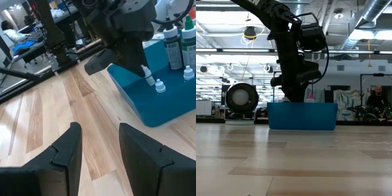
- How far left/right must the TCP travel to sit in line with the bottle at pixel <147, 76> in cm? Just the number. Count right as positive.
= 11.8
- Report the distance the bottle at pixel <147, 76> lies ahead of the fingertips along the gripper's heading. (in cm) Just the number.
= 25.3
